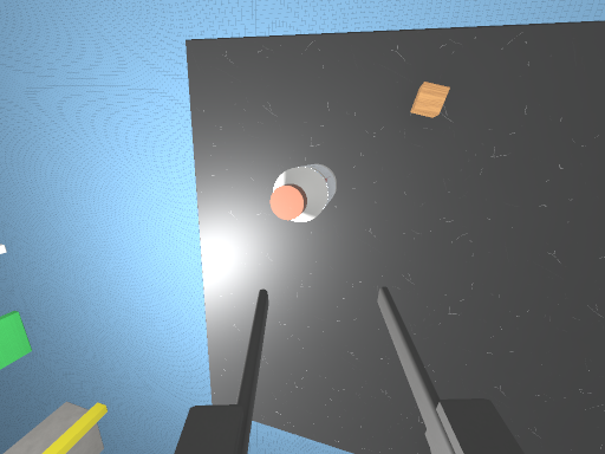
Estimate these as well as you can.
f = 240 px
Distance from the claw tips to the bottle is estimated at 106 millimetres.
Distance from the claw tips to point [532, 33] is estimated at 330 millimetres.
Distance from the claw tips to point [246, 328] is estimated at 364 millimetres.
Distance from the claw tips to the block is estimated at 244 millimetres.
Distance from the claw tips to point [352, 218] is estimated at 226 millimetres.
